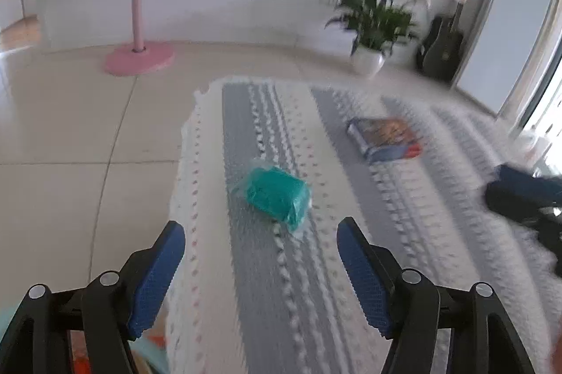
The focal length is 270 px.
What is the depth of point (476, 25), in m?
1.38
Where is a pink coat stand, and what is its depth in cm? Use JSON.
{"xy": [138, 59], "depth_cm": 112.2}
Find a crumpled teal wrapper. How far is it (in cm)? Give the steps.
Pixel: (277, 195)
Endpoints: (247, 173), (307, 213)
Size in the image = √((307 - 247)² + (213 - 173)²) = 72 px
True size ≈ 5.7 cm
Depth = focal length · true size / size in the image = 270 · 5.7 / 72 = 21.4 cm
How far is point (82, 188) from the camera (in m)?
0.63
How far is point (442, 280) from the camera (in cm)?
19.1
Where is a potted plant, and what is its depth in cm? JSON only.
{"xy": [372, 41], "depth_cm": 123.6}
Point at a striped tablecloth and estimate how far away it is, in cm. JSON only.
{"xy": [306, 304], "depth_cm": 16.9}
